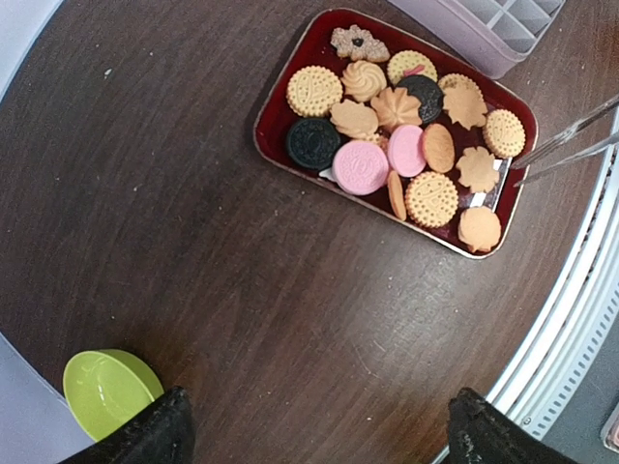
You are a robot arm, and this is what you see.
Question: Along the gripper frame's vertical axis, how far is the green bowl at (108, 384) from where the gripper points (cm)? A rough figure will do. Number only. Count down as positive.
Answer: 16

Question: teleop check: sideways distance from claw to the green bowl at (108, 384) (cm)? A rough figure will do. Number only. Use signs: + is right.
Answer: -22

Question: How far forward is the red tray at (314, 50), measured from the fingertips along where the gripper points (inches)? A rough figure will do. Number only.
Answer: 10

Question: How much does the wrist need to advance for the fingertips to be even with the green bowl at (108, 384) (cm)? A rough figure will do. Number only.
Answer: 12

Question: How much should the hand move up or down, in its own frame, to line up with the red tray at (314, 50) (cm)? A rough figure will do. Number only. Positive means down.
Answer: -14

